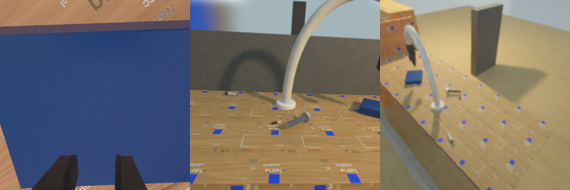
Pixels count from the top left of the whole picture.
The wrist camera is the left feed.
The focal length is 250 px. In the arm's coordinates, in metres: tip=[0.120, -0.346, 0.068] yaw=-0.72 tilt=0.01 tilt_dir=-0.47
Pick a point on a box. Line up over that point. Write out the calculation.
Box: at (109, 95)
Going straight down, the gripper lands at: (105, 82)
Gap right in the image ~ 0.003 m
Gap up in the image ~ -0.011 m
Image right, in the arm's axes = (cos(yaw), sin(yaw)) = (cos(-0.72), sin(-0.72)) = (0.752, -0.659)
Image up, in the arm's axes = (-sin(yaw), cos(yaw)) = (0.659, 0.752)
Move = gap right * image right + gap up * image up = 0.003 * (0.752, -0.659) + (-0.011) * (0.659, 0.752) = (-0.005, -0.010) m
Goal = tip + move = (0.120, -0.346) + (-0.005, -0.010) = (0.115, -0.356) m
Length of the move = sqrt((-0.005)**2 + (-0.010)**2) = 0.011 m
Lined up to begin with (within 0.02 m)? 0.011 < 0.02, so yes
